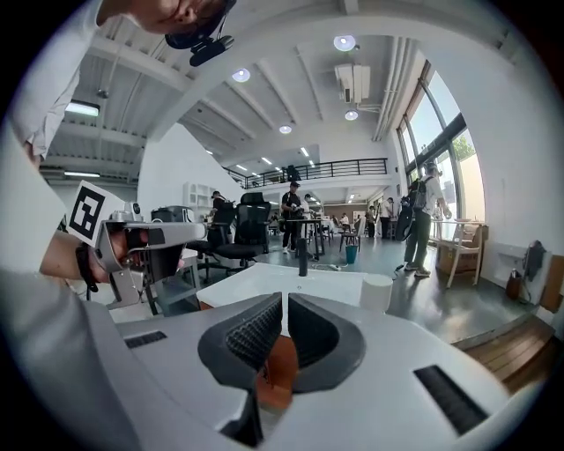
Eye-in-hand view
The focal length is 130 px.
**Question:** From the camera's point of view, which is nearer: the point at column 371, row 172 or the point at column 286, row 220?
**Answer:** point at column 286, row 220

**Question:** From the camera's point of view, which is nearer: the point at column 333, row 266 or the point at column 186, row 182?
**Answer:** point at column 333, row 266

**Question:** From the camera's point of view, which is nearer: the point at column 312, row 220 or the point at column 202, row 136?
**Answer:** point at column 312, row 220

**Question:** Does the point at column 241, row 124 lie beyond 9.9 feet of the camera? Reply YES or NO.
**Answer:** YES

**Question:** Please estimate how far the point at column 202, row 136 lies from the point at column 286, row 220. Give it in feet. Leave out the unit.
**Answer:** 27.4

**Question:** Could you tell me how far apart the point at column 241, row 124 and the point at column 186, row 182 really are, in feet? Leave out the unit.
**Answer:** 18.5

